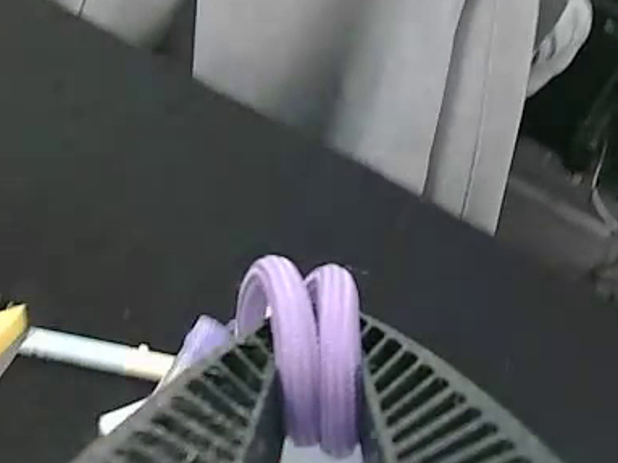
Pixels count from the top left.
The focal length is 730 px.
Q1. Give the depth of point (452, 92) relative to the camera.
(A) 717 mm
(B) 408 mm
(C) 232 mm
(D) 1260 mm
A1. A

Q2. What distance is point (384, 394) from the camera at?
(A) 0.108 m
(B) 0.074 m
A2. A

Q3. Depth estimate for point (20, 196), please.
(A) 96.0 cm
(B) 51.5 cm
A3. B

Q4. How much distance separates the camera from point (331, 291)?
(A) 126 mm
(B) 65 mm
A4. A

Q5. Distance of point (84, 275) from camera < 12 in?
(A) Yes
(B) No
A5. B

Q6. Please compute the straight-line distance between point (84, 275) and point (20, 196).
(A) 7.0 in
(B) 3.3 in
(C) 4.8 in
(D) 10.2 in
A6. B

